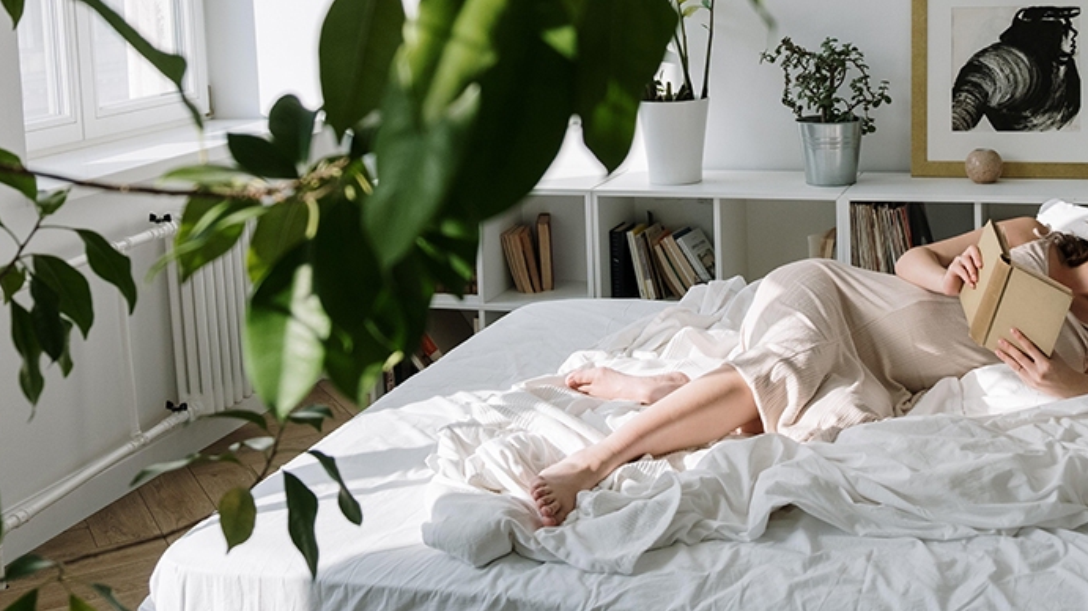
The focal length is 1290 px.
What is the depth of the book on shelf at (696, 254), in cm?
370.5
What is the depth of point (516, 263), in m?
3.791
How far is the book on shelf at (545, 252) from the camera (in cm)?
379.7
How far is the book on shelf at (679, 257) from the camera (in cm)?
367.2
